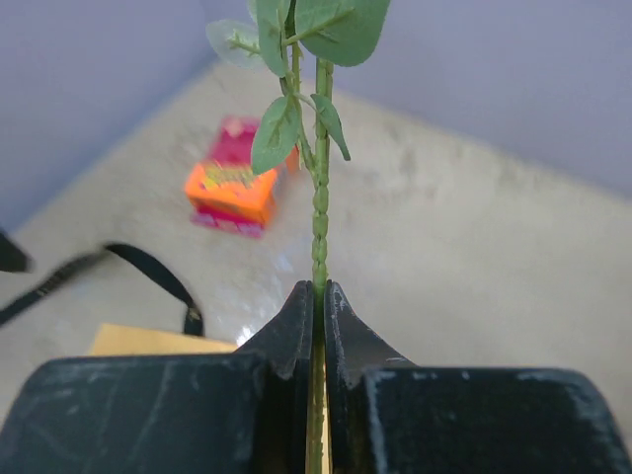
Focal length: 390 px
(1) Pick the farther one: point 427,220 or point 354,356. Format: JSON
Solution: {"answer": "point 427,220"}
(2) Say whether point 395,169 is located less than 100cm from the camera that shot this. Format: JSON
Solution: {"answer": true}
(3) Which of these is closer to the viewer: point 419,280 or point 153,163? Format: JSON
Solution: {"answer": "point 419,280"}
